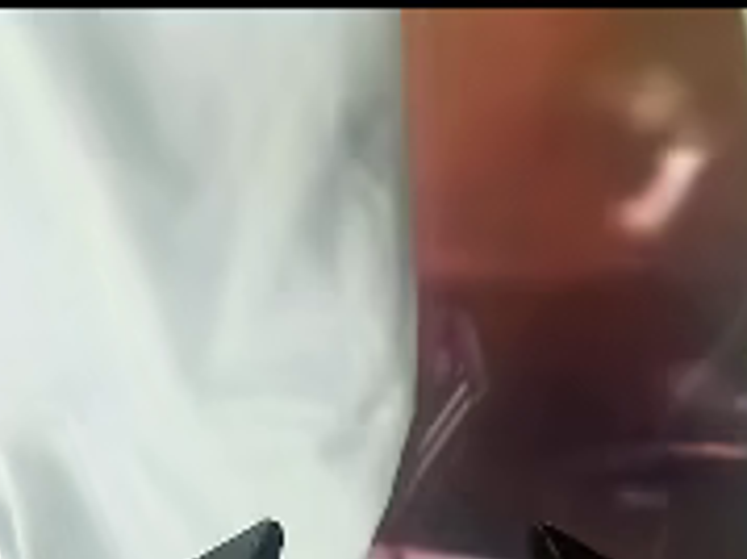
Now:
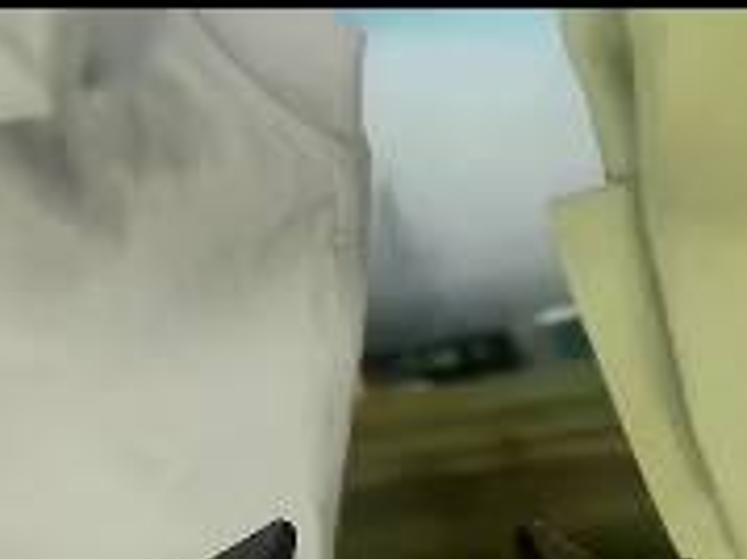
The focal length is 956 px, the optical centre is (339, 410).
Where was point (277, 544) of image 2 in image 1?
on the gripper
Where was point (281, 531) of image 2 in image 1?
on the gripper
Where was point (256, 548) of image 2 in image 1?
on the gripper
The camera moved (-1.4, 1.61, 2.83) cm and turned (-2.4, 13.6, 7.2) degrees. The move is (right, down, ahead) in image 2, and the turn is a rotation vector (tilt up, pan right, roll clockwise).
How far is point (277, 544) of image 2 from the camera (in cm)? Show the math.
Same point in image 1: it moves with the camera, so can't triangulate
Estimated depth ≈ 15.5 cm
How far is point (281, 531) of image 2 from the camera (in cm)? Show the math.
Same point in image 1: it moves with the camera, so can't triangulate
Estimated depth ≈ 16.1 cm
